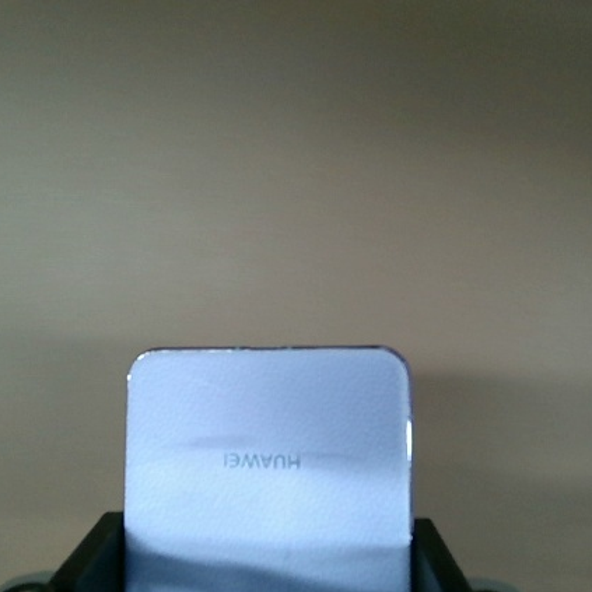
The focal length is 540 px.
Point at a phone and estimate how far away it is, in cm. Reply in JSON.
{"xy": [268, 517], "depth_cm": 13.4}
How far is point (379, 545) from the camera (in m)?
0.132
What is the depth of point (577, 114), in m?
0.268
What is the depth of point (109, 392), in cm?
27.4
